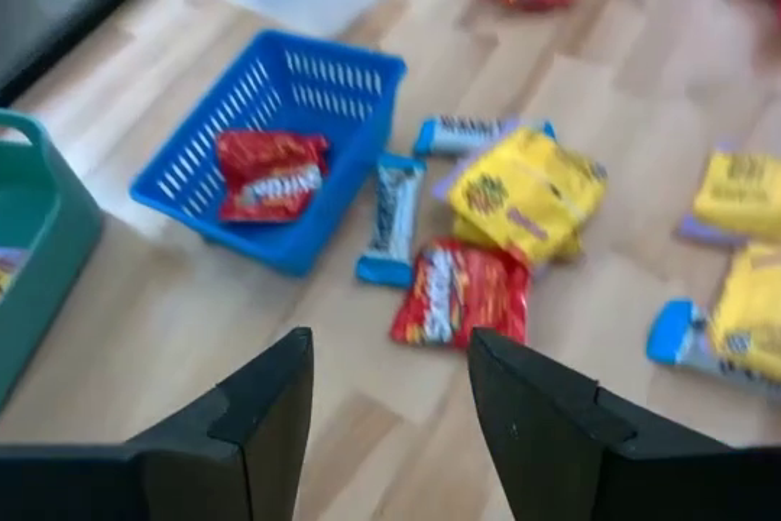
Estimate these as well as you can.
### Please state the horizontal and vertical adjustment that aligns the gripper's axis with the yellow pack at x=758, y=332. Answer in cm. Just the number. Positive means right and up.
17.6, -4.5

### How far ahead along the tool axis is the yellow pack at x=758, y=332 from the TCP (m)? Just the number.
0.092

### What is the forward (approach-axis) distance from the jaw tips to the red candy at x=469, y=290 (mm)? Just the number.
138

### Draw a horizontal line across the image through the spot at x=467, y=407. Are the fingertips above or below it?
above

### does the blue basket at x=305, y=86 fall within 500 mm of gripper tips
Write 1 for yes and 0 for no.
1

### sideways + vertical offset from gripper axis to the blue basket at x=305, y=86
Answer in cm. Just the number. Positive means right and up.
-4.3, 6.2

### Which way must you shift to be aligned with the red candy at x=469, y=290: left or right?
right

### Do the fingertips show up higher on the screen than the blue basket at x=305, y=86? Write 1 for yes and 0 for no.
0

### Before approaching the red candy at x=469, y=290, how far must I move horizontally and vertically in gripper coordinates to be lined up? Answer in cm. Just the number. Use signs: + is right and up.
5.4, -4.4

